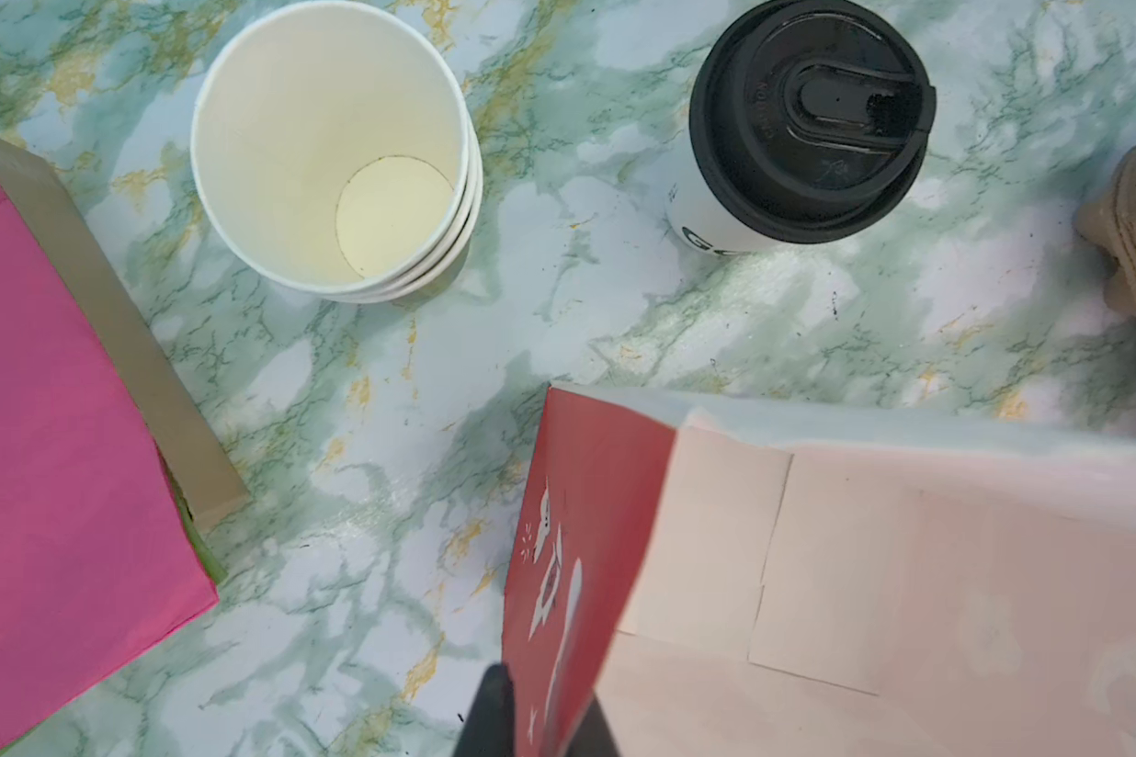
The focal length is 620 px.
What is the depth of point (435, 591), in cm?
32.9
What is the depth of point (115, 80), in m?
0.34
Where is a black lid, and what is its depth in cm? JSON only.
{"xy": [809, 118], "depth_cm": 22.0}
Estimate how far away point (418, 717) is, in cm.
32.6
